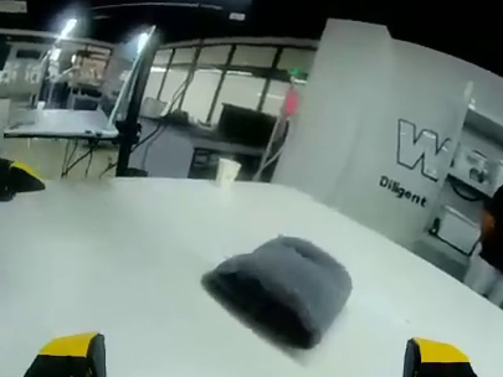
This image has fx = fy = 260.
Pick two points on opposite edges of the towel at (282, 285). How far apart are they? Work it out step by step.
Real span ≈ 14.4 cm
Edge pixels: (240, 254), (332, 323)
Apparent span = √((332 - 240)² + (323 - 254)²) = 115 px
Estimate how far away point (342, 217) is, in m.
1.008
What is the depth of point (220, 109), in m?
4.219
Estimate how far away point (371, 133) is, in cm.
236.7
